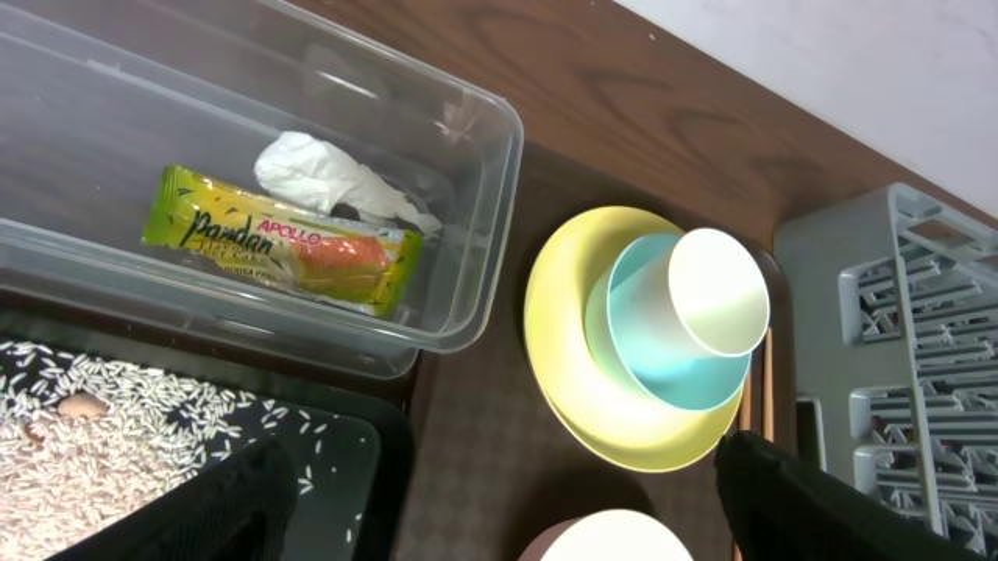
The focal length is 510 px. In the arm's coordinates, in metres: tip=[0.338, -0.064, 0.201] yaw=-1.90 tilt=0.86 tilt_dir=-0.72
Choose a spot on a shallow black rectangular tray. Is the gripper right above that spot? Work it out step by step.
Shallow black rectangular tray: pixel (356, 457)
Where the gripper would land: (342, 452)
Error right in the picture ≈ 0.007 m
Error up in the picture ≈ -0.003 m
Picture right, in the arm's axes = (cos(yaw), sin(yaw)) = (cos(-1.90), sin(-1.90)) = (-0.323, -0.946)
Picture up, in the arm's axes = (-sin(yaw), cos(yaw)) = (0.946, -0.323)
Move = error right × picture right + error up × picture up = 0.007 × (-0.323, -0.946) + (-0.003) × (0.946, -0.323) = (-0.005, -0.006) m
Target = tip + move = (0.338, -0.064) + (-0.005, -0.006) = (0.333, -0.070) m
Length of the move = √((-0.005)² + (-0.006)²) = 0.008 m
Lined up (within 0.02 m)? 0.008 < 0.02, so yes
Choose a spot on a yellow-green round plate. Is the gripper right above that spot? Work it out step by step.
Yellow-green round plate: pixel (562, 366)
Where the gripper would land: (342, 452)
Error right in the picture ≈ 0.133 m
Error up in the picture ≈ 0.055 m
Picture right, in the arm's axes = (cos(yaw), sin(yaw)) = (cos(-1.90), sin(-1.90)) = (-0.323, -0.946)
Picture up, in the arm's axes = (-sin(yaw), cos(yaw)) = (0.946, -0.323)
Move = error right × picture right + error up × picture up = 0.133 × (-0.323, -0.946) + 0.055 × (0.946, -0.323) = (0.009, -0.144) m
Target = tip + move = (0.338, -0.064) + (0.009, -0.144) = (0.347, -0.208) m
Length of the move = √(0.009² + (-0.144)²) = 0.144 m
Lined up (within 0.02 m)? 0.144 ≥ 0.02, so no
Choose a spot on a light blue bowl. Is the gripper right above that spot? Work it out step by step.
Light blue bowl: pixel (647, 351)
Where the gripper would land: (342, 452)
Error right in the picture ≈ 0.171 m
Error up in the picture ≈ 0.062 m
Picture right, in the arm's axes = (cos(yaw), sin(yaw)) = (cos(-1.90), sin(-1.90)) = (-0.323, -0.946)
Picture up, in the arm's axes = (-sin(yaw), cos(yaw)) = (0.946, -0.323)
Move = error right × picture right + error up × picture up = 0.171 × (-0.323, -0.946) + 0.062 × (0.946, -0.323) = (0.003, -0.182) m
Target = tip + move = (0.338, -0.064) + (0.003, -0.182) = (0.341, -0.246) m
Length of the move = √(0.003² + (-0.182)²) = 0.182 m
Lined up (within 0.02 m)? 0.182 ≥ 0.02, so no
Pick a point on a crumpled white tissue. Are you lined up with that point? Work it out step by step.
Crumpled white tissue: pixel (336, 175)
Where the gripper would land: (342, 452)
Error right in the picture ≈ -0.024 m
Error up in the picture ≈ 0.146 m
Picture right, in the arm's axes = (cos(yaw), sin(yaw)) = (cos(-1.90), sin(-1.90)) = (-0.323, -0.946)
Picture up, in the arm's axes = (-sin(yaw), cos(yaw)) = (0.946, -0.323)
Move = error right × picture right + error up × picture up = -0.024 × (-0.323, -0.946) + 0.146 × (0.946, -0.323) = (0.146, -0.024) m
Target = tip + move = (0.338, -0.064) + (0.146, -0.024) = (0.484, -0.088) m
Length of the move = √(0.146² + (-0.024)²) = 0.148 m
Lined up (within 0.02 m)? 0.148 ≥ 0.02, so no
